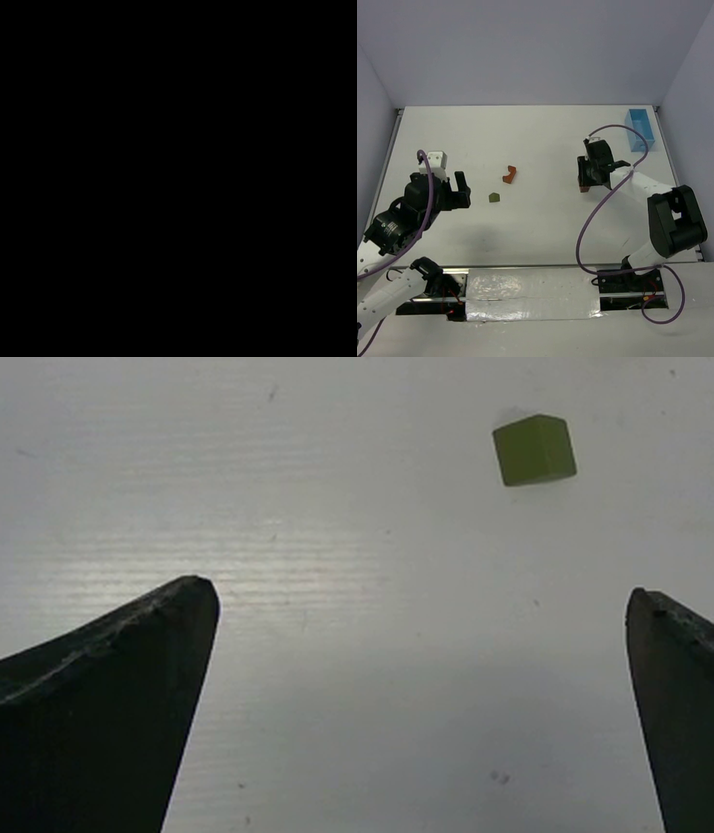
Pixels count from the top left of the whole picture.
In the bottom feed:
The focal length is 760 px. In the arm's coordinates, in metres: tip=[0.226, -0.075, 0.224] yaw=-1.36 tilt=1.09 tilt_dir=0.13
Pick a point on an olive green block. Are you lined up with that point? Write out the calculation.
Olive green block: pixel (535, 450)
Spot straight below the gripper: (365, 643)
Offset right in the picture ≈ 0.077 m
Offset up in the picture ≈ 0.092 m
Picture right, in the arm's axes = (cos(yaw), sin(yaw)) = (cos(-1.36), sin(-1.36)) = (0.209, -0.978)
Picture up, in the arm's axes = (-sin(yaw), cos(yaw)) = (0.978, 0.209)
Move = offset right × picture right + offset up × picture up = 0.077 × (0.209, -0.978) + 0.092 × (0.978, 0.209) = (0.106, -0.056) m
Target = tip + move = (0.226, -0.075) + (0.106, -0.056) = (0.332, -0.131) m
Length of the move = √(0.106² + (-0.056)²) = 0.120 m
Lined up (within 0.02 m)? 0.120 ≥ 0.02, so no
